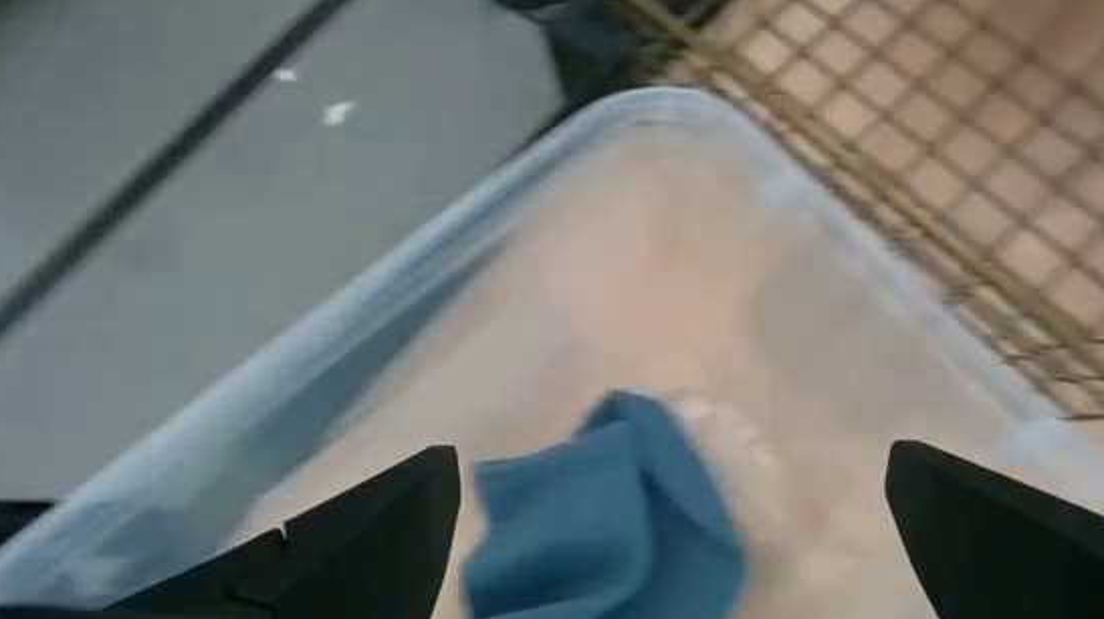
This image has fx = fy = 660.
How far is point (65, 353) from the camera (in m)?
1.272
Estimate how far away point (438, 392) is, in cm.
32.0
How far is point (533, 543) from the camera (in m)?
0.267
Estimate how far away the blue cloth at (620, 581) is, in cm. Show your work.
True span ~ 10.6 cm
Endpoints: (486, 539), (732, 617)
Apparent span = sqrt((732 - 486)**2 + (617 - 539)**2) = 258 px
Depth = focal length * true span / apparent span = 660 * 10.6 / 258 = 27.1 cm
